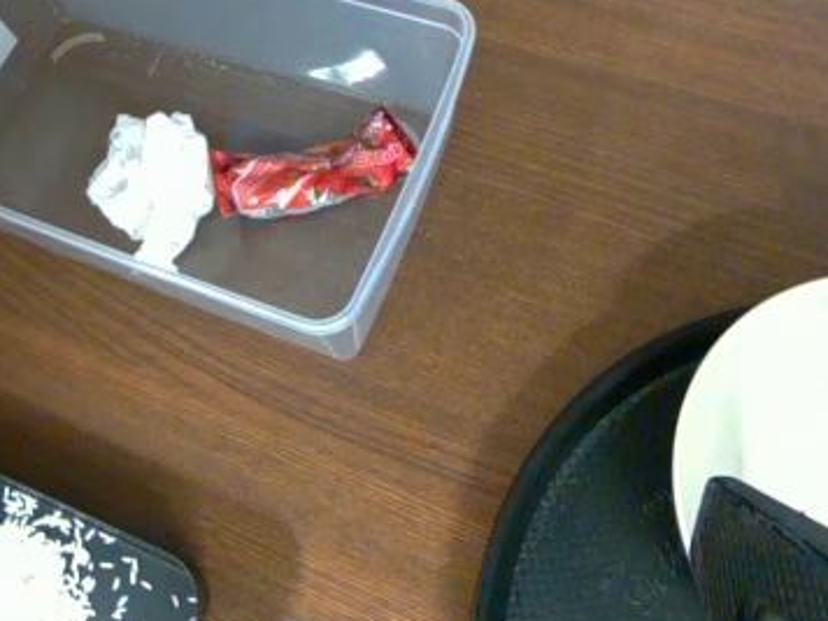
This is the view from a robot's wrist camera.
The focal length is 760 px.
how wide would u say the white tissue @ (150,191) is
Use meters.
roughly 0.072 m
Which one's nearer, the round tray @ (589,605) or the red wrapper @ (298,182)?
the round tray
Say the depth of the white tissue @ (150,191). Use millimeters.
roughly 444 mm
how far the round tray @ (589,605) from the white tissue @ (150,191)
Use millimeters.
roughly 318 mm
